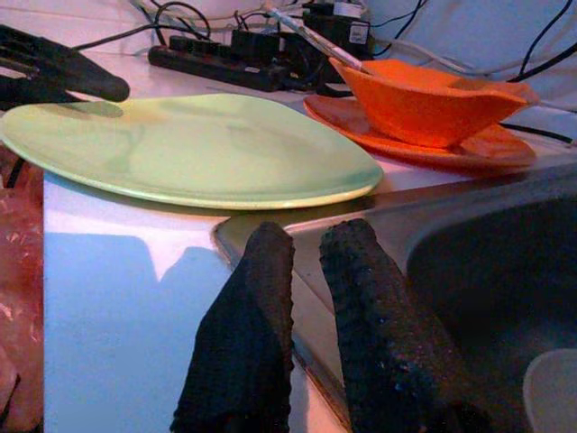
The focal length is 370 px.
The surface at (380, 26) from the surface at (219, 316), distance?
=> 72 cm
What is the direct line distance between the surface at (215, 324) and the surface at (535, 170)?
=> 36 cm
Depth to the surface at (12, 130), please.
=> 20 cm
